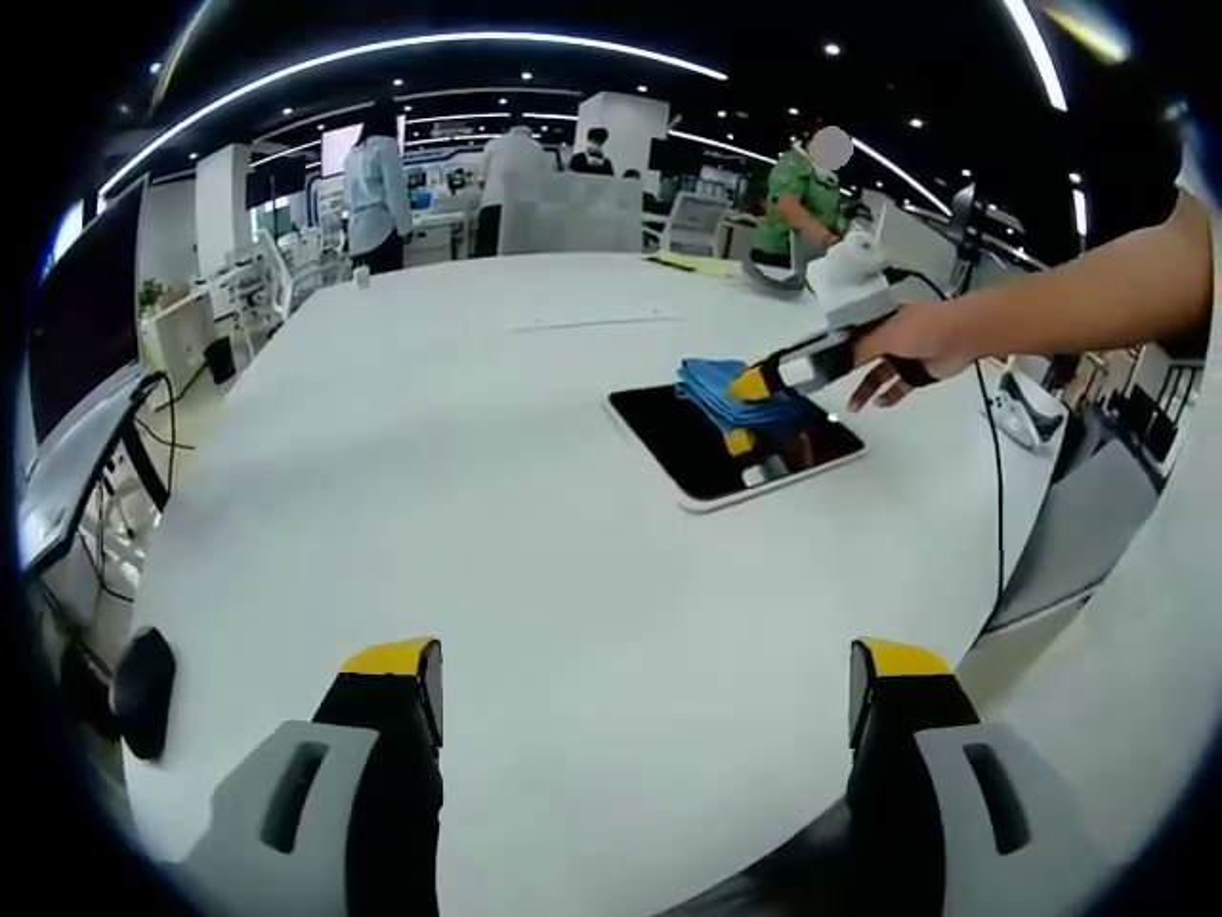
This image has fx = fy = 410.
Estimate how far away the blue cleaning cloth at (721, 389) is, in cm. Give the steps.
Actual span ≈ 12.1 cm
Opposite edges: (681, 363), (777, 425)
Span in the image = sqrt((777 - 681)^2 + (425 - 363)^2) = 114 px
Distance from the camera = focal length * actual span / span in the image = 410 * 12.1 / 114 = 43.5 cm
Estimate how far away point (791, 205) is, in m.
1.271
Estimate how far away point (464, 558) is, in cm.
23.5
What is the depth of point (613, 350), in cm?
49.8
